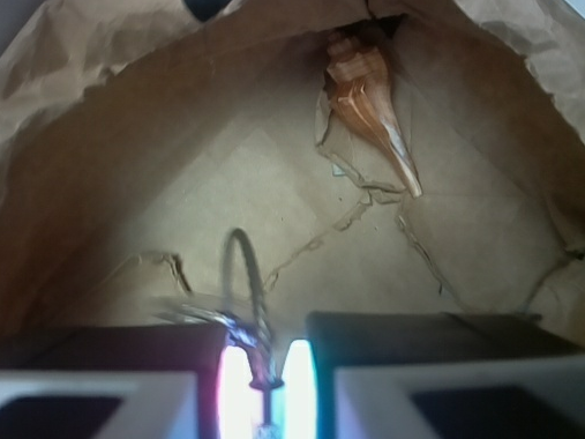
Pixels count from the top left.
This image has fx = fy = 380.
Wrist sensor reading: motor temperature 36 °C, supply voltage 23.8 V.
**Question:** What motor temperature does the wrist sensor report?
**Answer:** 36 °C

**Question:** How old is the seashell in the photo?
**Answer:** Can't tell from a photo.

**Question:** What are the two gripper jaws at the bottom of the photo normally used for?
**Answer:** Grasping and holding objects.

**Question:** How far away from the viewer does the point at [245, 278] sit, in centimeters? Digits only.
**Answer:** 19.1

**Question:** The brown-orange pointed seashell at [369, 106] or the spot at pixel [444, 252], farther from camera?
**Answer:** spot at pixel [444, 252]

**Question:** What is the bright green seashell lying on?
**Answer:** The shell is brown-orange, not green; it's on brown paper.

